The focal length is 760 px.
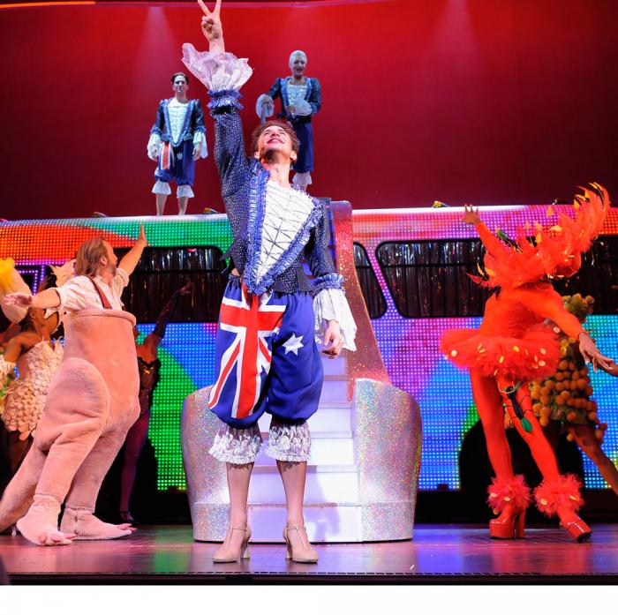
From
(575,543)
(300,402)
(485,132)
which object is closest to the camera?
(300,402)

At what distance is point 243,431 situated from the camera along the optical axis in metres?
2.93

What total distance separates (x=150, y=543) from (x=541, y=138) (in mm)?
7300

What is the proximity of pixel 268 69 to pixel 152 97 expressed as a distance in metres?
1.52

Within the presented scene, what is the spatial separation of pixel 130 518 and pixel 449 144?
6.15 metres

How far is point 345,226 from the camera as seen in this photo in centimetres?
555

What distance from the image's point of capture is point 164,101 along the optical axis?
7441 millimetres

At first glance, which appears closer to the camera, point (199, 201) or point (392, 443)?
point (392, 443)

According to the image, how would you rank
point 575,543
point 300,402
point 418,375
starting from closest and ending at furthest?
point 300,402 → point 575,543 → point 418,375

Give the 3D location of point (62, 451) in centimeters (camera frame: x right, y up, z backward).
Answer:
(-125, -73, -387)

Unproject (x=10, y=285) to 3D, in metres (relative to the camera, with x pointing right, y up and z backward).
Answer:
(-1.72, 0.13, -4.38)

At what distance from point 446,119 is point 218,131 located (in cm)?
698

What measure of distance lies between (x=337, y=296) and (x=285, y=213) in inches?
15.5

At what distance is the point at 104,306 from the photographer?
411 cm

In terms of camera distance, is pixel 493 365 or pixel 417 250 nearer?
pixel 493 365

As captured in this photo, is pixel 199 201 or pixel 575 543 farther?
pixel 199 201

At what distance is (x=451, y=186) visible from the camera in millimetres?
9375

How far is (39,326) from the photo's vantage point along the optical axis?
191 inches

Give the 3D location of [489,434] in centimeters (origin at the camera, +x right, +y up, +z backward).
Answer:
(101, -71, -425)

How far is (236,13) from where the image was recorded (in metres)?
9.76

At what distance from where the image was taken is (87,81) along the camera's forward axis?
379 inches

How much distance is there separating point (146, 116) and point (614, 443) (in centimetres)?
683

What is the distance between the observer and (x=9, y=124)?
9.50 metres
